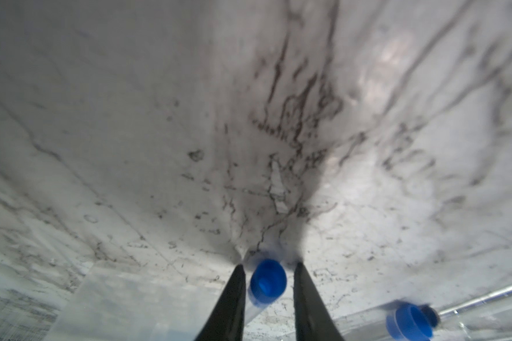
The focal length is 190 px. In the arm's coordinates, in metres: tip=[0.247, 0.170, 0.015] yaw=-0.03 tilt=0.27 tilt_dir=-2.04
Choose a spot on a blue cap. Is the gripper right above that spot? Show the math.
Blue cap: at (272, 284)
Where the gripper would land: (263, 277)
Gap right in the image ≈ 0.005 m
Gap up in the image ≈ 0.009 m, ignoring height (the point only appears below the landing spot because of the viewpoint)
Image right, in the arm's axes = (cos(yaw), sin(yaw)) = (cos(-0.03), sin(-0.03)) = (1.000, -0.030)
Image up, in the arm's axes = (-sin(yaw), cos(yaw)) = (0.030, 1.000)
Move = gap right * image right + gap up * image up = 0.005 * (1.000, -0.030) + 0.009 * (0.030, 1.000) = (0.005, 0.009) m
New position = tip + move = (0.247, 0.170) + (0.005, 0.009) = (0.252, 0.179) m
Length of the move = sqrt(0.005^2 + 0.009^2) = 0.010 m
Lined up (within 0.02 m)? 0.010 < 0.02, so yes
